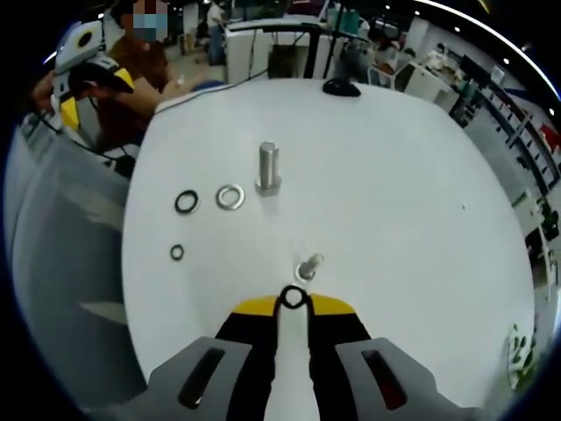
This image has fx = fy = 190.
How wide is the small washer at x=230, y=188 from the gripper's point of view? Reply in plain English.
I'd put it at 3 cm.
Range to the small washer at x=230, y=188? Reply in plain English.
Close to 23 cm.
